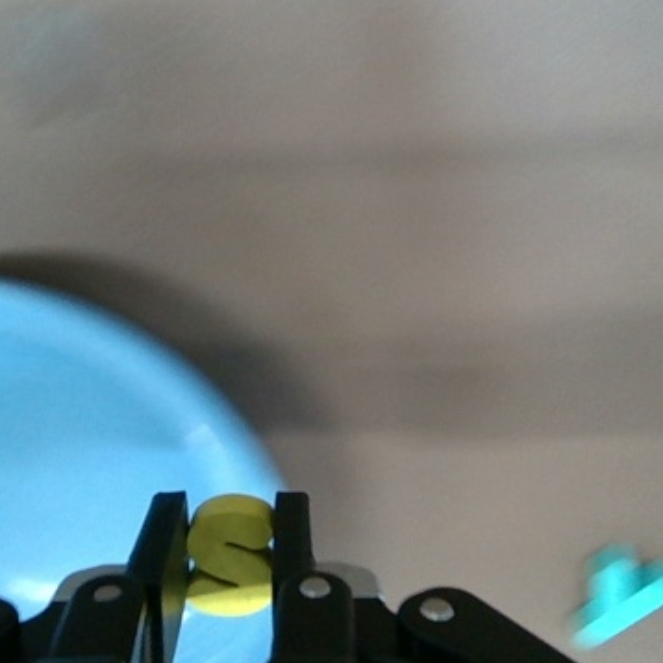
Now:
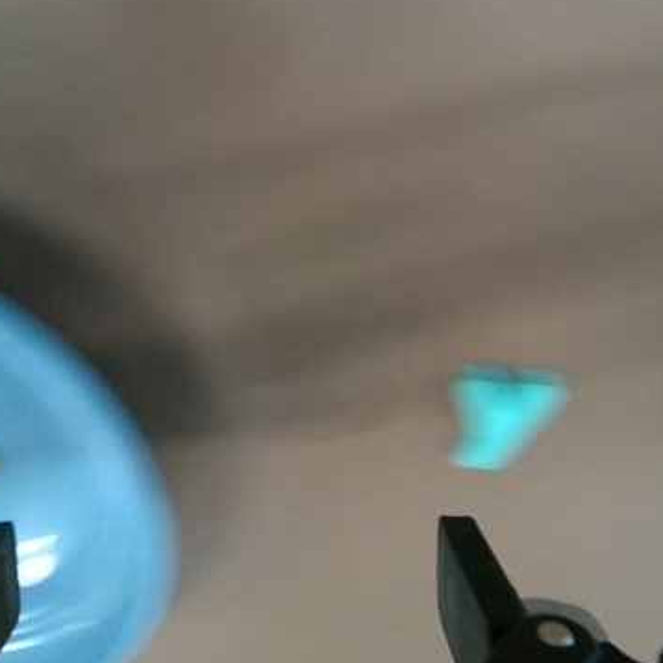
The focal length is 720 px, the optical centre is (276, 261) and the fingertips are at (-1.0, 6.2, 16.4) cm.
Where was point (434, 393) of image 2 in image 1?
[569, 561]
